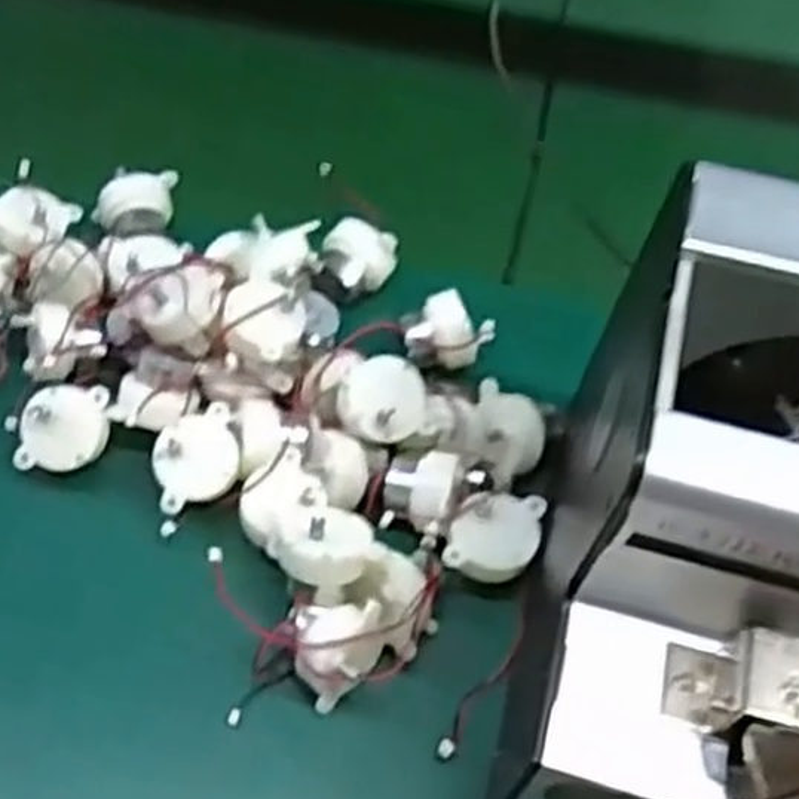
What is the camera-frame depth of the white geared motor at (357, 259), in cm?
48.4
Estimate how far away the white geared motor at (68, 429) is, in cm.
43.7
